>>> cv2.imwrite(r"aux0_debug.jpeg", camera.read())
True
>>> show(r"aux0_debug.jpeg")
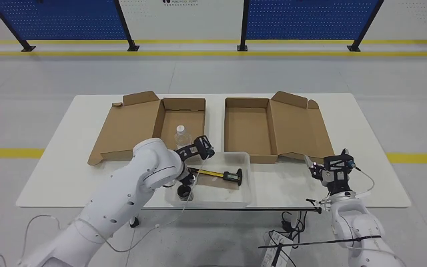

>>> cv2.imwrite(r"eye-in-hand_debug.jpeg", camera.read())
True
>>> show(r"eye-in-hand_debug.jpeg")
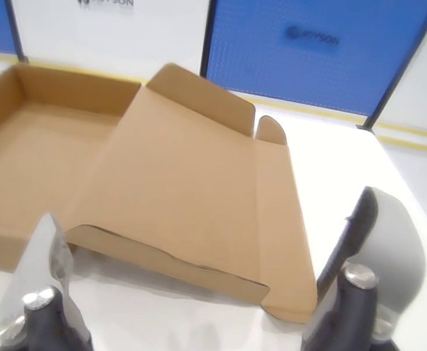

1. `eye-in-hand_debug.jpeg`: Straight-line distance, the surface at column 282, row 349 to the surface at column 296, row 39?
about 228.5 cm
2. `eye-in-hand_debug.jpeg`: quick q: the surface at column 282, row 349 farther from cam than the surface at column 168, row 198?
no
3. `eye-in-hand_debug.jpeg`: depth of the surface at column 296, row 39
about 214.2 cm
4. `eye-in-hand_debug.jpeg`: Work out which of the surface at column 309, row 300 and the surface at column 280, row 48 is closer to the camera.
the surface at column 309, row 300
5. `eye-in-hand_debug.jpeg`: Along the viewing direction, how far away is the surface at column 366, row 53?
about 220.0 cm
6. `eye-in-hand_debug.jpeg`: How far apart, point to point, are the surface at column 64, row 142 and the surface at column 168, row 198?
about 21.8 cm
